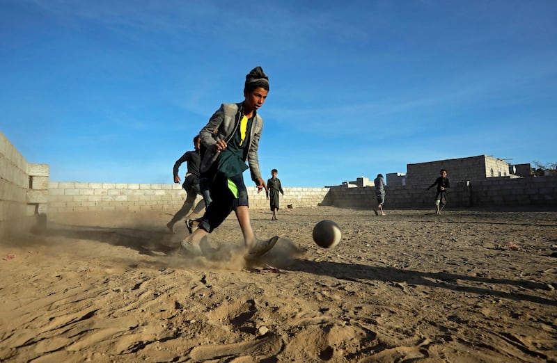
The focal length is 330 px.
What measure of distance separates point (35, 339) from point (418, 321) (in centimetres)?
197

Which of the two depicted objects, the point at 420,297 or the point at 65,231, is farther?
the point at 65,231

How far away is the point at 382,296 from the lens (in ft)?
7.54

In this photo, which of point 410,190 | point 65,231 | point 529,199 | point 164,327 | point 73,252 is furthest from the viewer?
point 410,190

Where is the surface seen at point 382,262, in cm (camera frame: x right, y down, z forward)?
(111, 86, 354)

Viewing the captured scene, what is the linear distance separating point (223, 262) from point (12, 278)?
173 centimetres

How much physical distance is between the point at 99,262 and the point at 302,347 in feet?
8.82

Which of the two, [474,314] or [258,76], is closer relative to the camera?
[474,314]

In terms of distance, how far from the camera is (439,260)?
363cm

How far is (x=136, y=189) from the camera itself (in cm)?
1373

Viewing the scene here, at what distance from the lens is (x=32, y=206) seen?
21.9 feet

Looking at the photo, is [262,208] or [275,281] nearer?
[275,281]

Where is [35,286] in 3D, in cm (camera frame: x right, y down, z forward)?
(-183, 79, 251)

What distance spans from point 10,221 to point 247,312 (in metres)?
4.95

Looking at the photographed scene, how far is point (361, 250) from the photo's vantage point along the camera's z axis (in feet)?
14.1

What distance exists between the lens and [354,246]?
15.3ft

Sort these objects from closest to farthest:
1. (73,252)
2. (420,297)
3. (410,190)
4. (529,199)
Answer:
(420,297)
(73,252)
(529,199)
(410,190)

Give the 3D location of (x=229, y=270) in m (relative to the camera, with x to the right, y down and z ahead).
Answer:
(-0.46, 0.83, 3.09)

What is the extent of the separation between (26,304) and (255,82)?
8.19 feet

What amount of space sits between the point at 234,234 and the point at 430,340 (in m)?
5.02

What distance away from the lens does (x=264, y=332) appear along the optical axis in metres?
1.69

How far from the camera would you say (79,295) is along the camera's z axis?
7.39 feet

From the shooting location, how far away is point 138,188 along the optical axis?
45.3 ft
